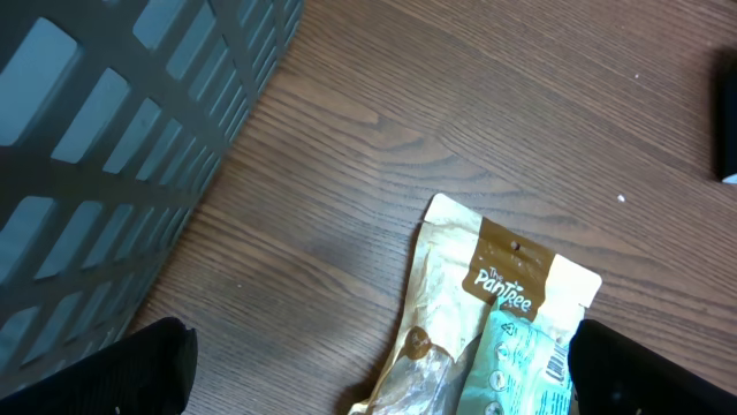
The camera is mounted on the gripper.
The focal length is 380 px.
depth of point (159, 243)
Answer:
0.236 m
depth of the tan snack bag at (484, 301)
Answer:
0.277 m
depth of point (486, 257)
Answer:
0.285 m
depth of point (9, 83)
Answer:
0.080 m
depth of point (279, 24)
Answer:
0.222 m
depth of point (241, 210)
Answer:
0.282 m
